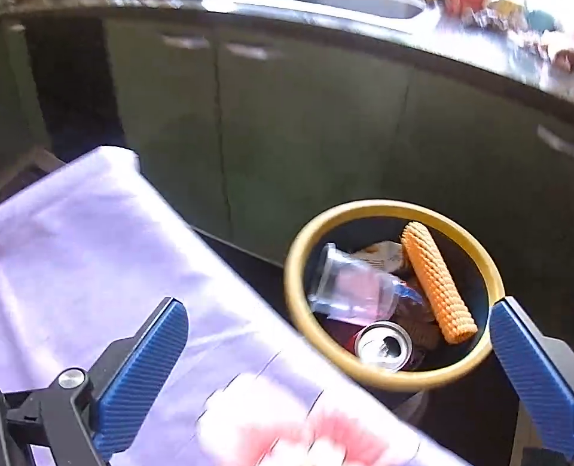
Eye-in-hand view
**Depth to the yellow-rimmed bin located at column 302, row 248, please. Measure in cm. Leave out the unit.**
37.5

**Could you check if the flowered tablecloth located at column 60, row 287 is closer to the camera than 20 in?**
Yep.

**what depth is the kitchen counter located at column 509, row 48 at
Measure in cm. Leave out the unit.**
58.6

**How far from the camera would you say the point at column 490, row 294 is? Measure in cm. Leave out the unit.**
34.6

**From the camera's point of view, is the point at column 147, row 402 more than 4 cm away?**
Yep.

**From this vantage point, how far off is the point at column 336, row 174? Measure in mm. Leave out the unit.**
764

